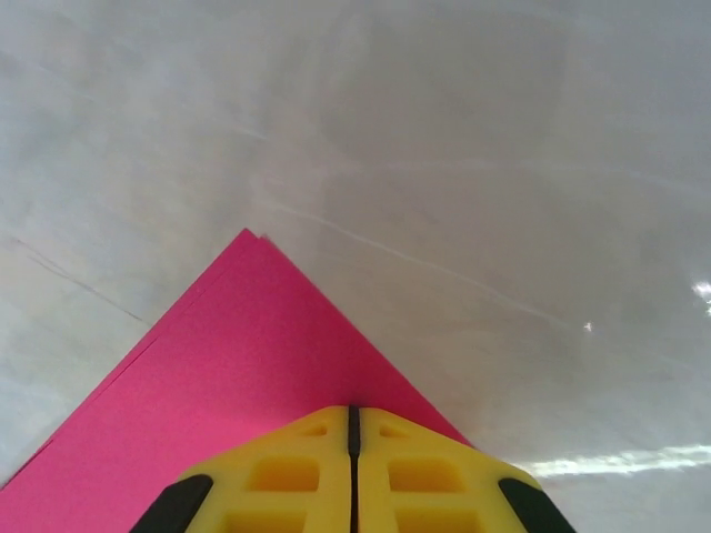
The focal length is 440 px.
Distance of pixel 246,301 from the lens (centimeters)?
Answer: roughly 8.5 cm
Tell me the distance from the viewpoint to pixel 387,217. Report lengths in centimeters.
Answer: roughly 7.3 cm
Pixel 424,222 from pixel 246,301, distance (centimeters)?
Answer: roughly 3.8 cm
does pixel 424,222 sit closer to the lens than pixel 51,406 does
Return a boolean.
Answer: true
